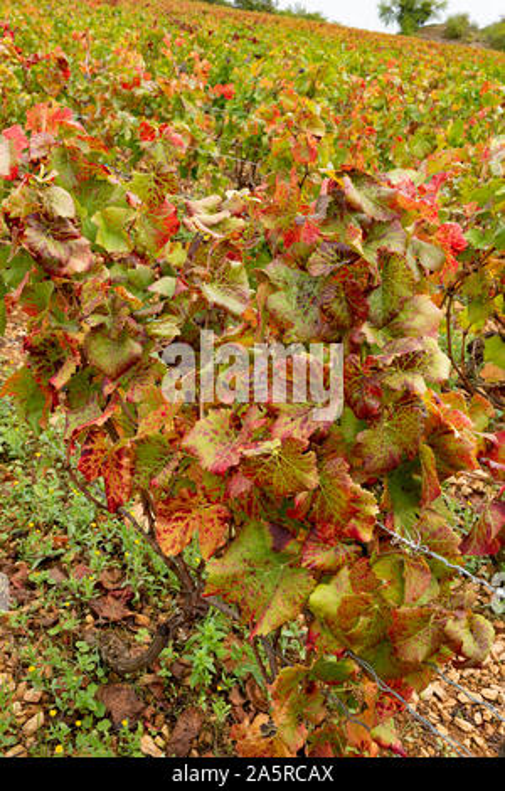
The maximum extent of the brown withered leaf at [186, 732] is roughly 0.10 metres.
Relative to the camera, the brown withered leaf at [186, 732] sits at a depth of 1.61 metres.
